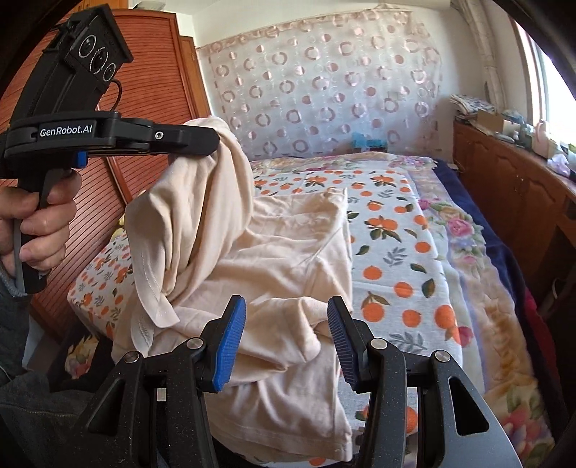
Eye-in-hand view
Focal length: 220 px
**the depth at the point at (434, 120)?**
57.0 inches

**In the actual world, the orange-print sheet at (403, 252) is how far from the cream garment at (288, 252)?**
5.7 inches

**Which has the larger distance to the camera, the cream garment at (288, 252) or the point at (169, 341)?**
The cream garment at (288, 252)

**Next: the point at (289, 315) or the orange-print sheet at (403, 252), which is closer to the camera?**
The point at (289, 315)

